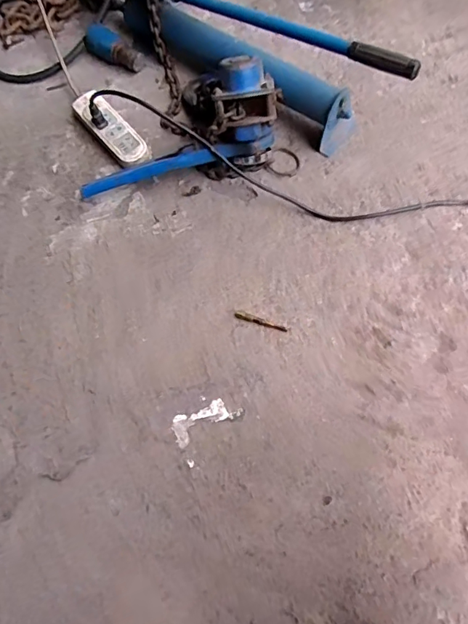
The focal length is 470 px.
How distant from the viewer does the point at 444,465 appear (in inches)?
24.79

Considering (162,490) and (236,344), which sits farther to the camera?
(236,344)

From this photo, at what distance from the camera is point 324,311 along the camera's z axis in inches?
28.07

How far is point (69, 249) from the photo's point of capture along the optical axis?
76.2 centimetres

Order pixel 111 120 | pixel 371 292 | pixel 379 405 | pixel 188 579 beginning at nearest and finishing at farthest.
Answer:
1. pixel 188 579
2. pixel 379 405
3. pixel 371 292
4. pixel 111 120

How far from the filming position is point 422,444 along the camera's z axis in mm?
639

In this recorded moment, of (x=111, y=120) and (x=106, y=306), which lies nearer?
(x=106, y=306)

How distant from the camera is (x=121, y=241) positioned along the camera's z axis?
76.5 cm

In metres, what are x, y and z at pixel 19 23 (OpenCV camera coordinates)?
(-0.417, -0.561, 0.920)

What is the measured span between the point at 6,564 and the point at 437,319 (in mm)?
681

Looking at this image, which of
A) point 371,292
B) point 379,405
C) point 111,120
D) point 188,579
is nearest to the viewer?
point 188,579

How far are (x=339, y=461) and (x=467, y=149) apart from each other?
0.59m

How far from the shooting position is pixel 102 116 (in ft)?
2.61

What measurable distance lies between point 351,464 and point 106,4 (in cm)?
92.7

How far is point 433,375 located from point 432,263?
180mm

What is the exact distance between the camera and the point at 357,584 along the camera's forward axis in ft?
1.91

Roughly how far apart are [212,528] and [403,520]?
246mm

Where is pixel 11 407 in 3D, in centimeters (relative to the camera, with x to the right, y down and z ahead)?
(-31.7, 13.5, 67.3)

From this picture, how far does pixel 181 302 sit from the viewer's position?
72.4 centimetres

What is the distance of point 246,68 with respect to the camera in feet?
2.21

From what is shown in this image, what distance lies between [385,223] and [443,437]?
1.128 ft

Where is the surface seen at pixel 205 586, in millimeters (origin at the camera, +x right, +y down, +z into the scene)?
(-36, 341, 589)
